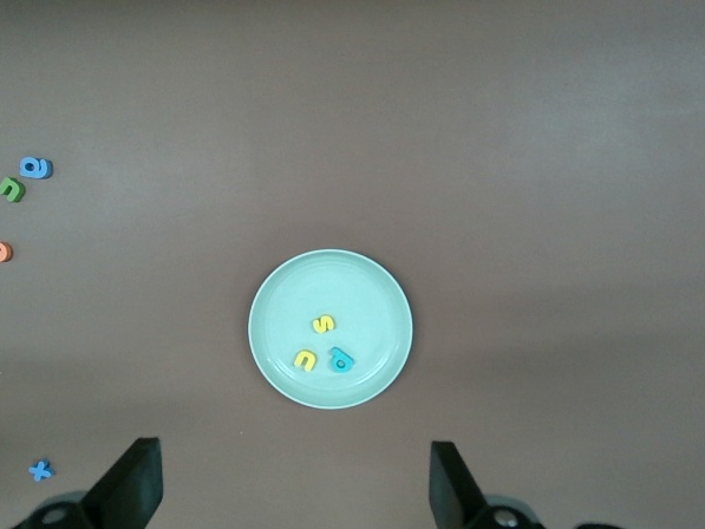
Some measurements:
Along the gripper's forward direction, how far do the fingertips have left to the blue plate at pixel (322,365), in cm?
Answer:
~40.7cm
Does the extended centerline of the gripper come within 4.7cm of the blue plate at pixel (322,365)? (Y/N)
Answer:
N
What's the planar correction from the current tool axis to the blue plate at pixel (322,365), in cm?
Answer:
0.6cm to the right, 8.9cm down
